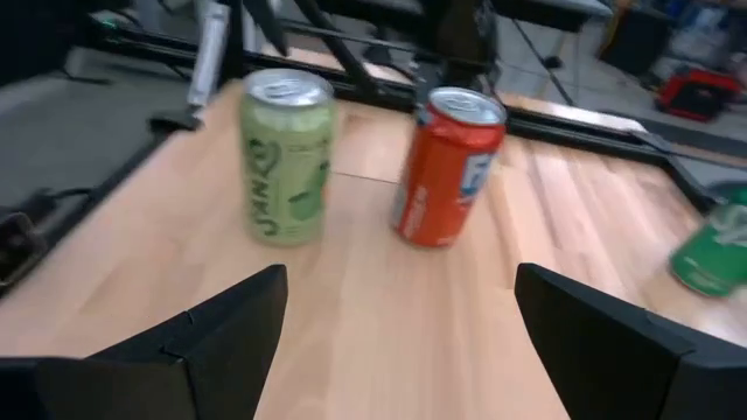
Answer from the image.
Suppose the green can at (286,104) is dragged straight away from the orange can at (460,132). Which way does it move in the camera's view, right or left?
left
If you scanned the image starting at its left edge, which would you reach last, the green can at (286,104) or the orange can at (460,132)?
the orange can
